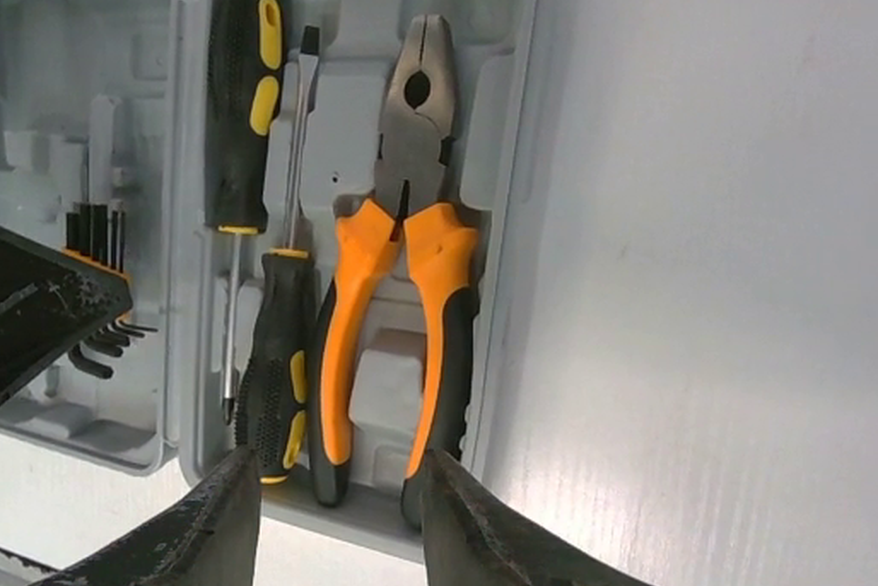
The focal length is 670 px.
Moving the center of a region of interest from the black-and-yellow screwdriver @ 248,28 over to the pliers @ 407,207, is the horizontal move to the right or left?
right
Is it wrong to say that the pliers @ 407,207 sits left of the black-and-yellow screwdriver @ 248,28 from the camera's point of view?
yes
